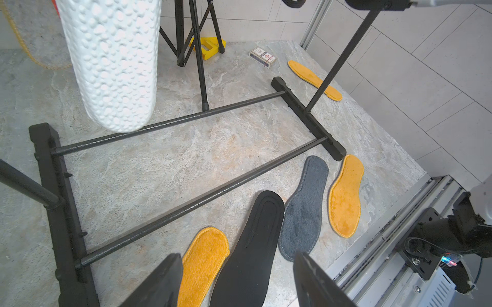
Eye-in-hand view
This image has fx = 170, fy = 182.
From the gripper, is the yellow insole seen at [344, 201] toward the left or right edge of the image? Right.
Which is it in the photo: is the yellow insole seen at [344, 201] to the left or to the right of the black insole seen at [241, 284]? Right.
Is the yellow insole seen at [344, 201] closer to the camera than the black insole seen at [241, 284]? Answer closer if so, farther if not. Farther.
Should the gripper go up or down in the frame to approach the black insole seen at [241, 284]? Down.
To reach the yellow insole seen at [344, 201] in this image, which way should the black insole seen at [241, 284] go vertically? Up.
